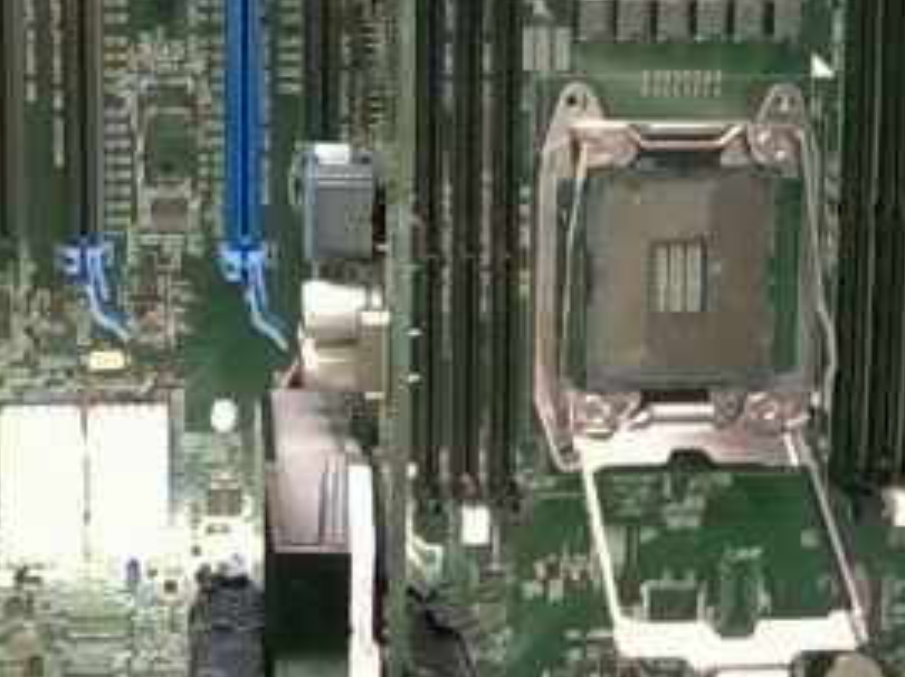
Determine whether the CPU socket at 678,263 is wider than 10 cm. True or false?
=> False
